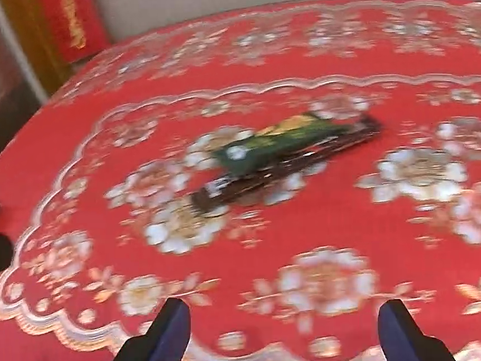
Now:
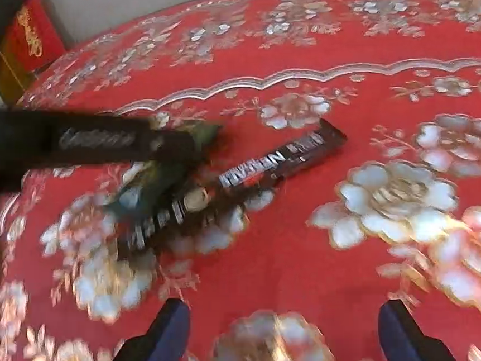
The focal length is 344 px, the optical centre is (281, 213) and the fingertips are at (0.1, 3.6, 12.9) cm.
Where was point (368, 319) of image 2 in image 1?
[403, 253]
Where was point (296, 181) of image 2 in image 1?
[343, 156]
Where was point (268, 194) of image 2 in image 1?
[321, 165]
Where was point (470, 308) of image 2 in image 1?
[478, 247]
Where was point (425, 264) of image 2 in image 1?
[443, 217]
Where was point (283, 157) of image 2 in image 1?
[332, 139]
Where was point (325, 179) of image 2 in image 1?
[365, 157]
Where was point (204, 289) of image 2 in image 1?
[271, 230]
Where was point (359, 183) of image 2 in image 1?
[392, 161]
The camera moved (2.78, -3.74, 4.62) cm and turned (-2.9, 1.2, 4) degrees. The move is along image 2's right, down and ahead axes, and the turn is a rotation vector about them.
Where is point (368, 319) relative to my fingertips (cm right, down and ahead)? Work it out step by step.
Same point in image 1: (403, 253)
Lens distortion: small
Without the rotation = (403, 253) rotated by (2.9, -1.2, -4) degrees = (396, 227)
Shift in y = 227 - 319 = -92 px
Pixels from centre = 227 - 213 = 14 px
Depth = (focal length * move down - pixels from centre * move ahead) / shift = (344 * (-3.74) - 14 * 4.62) / (-92) = (-1286.56 - 64.68) / (-92) = -1351.24 / (-92) = 14.7 cm
Right of the camera ~ 3.9 cm
Down from the camera ~ 4.8 cm
From the fingertips = (right, down, depth) - fingertips = (3.9, 4.8, 14.7) - (0.1, 3.6, 12.9) = (3.8, 1.2, 1.8) cm
If I closed now, would that point be between the fingertips? maybe
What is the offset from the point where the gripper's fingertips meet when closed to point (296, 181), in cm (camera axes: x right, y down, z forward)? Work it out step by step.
Same point in image 1: (343, 156)
Lens distortion: small
Without the rotation = (343, 156) rotated by (2.9, -1.2, -4) degrees = (331, 134)
Shift in y = 134 - 181 = -47 px
Pixels from centre = 134 - 213 = -79 px
Depth = (focal length * move down - pixels from centre * move ahead) / shift = (344 * (-3.74) - (-79) * 4.62) / (-47) = (-1286.56 - (-364.98)) / (-47) = -921.58 / (-47) = 19.6 cm
Right of the camera = (x - centre x) * depth / focal length = (296 - 281) * 19.6 / 344 = 0.9 cm
Down from the camera = (y - centre y) * depth / focal length = (181 - 213) * 19.6 / 344 = -1.8 cm
From the fingertips = (right, down, depth) - fingertips = (0.9, -1.8, 19.6) - (0.1, 3.6, 12.9) = (0.8, -5.4, 6.7) cm
If I closed now, would that point be between the fingertips? no
